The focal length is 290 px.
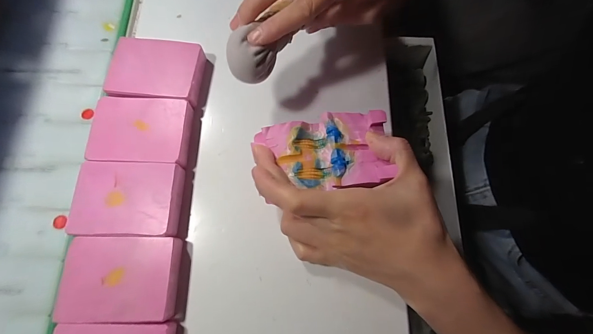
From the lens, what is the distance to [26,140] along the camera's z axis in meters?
0.256

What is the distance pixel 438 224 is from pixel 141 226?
21.3 centimetres

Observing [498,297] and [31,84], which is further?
[498,297]

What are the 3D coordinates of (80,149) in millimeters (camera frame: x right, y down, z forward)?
(-185, -15, 252)

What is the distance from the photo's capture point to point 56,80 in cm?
27.6

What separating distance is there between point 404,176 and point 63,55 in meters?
0.331

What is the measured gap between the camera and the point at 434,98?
0.351 m

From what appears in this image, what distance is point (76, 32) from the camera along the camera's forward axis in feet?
0.955

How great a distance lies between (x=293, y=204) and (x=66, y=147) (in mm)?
211

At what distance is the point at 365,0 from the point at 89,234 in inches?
10.67

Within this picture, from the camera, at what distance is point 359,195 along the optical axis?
0.196 metres

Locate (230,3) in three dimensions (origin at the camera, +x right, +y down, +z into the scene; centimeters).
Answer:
(-18.5, -45.6, 82.3)

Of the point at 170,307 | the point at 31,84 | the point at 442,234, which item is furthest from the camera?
the point at 31,84

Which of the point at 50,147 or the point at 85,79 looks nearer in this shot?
the point at 50,147

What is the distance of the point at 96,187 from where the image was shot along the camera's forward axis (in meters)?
0.234

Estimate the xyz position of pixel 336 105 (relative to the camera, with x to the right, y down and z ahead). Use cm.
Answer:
(3.8, -5.8, 28.2)

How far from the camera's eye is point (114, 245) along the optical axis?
0.221m

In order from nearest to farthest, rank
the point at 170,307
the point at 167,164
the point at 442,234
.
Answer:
1. the point at 442,234
2. the point at 170,307
3. the point at 167,164

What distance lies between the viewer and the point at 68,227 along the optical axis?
0.735ft

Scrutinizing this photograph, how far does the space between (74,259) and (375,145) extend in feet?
0.770

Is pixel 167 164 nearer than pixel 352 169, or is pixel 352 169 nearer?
pixel 352 169

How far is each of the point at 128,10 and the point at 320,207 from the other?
0.296 m

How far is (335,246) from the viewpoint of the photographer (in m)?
0.206
